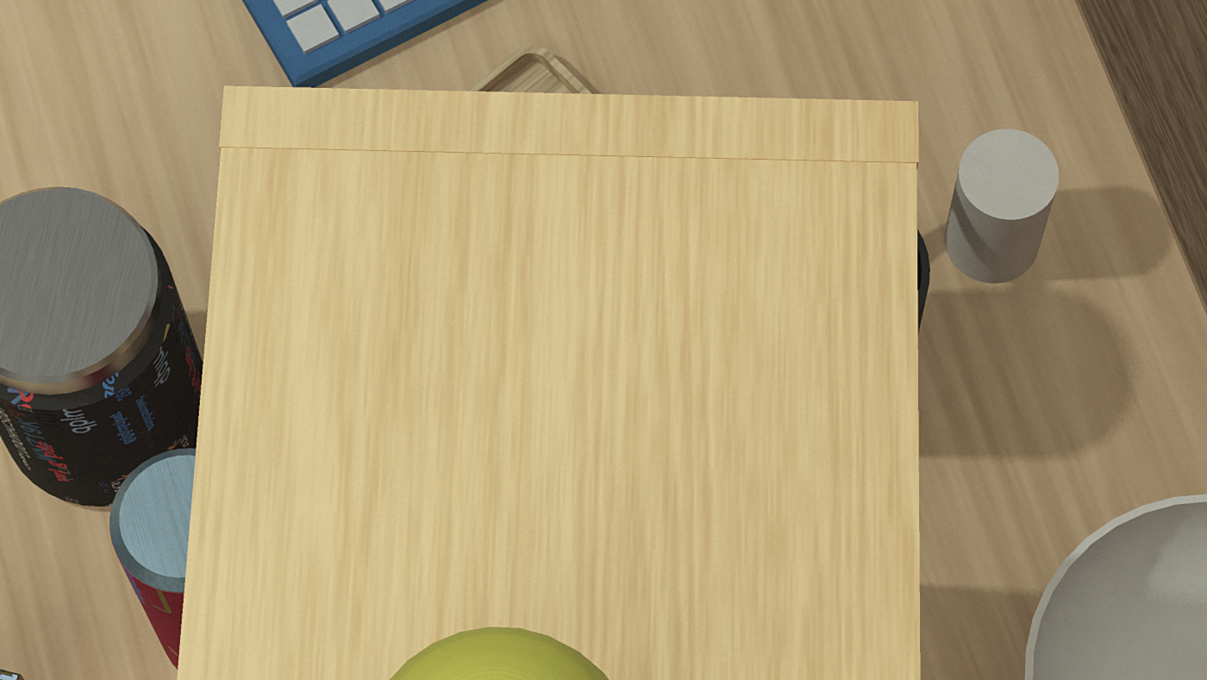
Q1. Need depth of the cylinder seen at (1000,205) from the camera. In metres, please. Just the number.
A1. 1.22

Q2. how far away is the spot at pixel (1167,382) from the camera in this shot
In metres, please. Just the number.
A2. 1.26

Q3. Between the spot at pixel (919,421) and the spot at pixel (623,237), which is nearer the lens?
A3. spot at pixel (623,237)

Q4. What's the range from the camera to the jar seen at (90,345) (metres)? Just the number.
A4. 1.13

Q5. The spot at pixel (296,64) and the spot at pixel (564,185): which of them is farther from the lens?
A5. spot at pixel (296,64)

